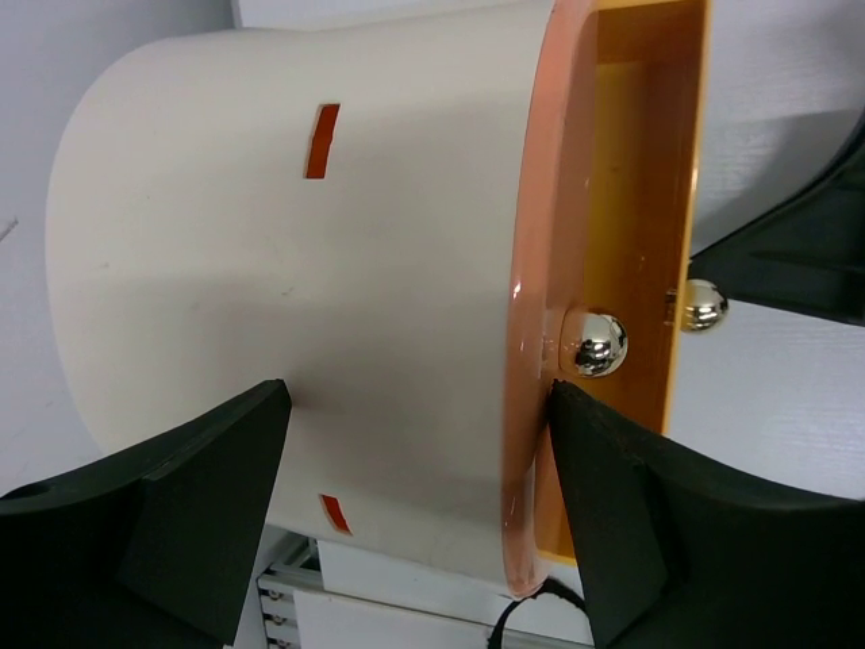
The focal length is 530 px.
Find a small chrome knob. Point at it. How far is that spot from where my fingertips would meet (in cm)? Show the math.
Where the fingertips would meet: pixel (413, 391), depth ≈ 14.9 cm
Small chrome knob: pixel (707, 307), depth ≈ 20.9 cm
Forward = object depth - fingertip depth = 20.9 - 14.9 = 6.0 cm
Right of the fingertips ≈ 11.4 cm
Down from the fingertips ≈ -2.5 cm
Distance = sqrt(forward^2 + right^2 + down^2) = sqrt(6.0^2 + 11.4^2 + (-2.5)^2) = 13.1 cm
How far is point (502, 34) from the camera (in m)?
0.131
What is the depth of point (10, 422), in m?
0.347
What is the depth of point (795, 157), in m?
0.302
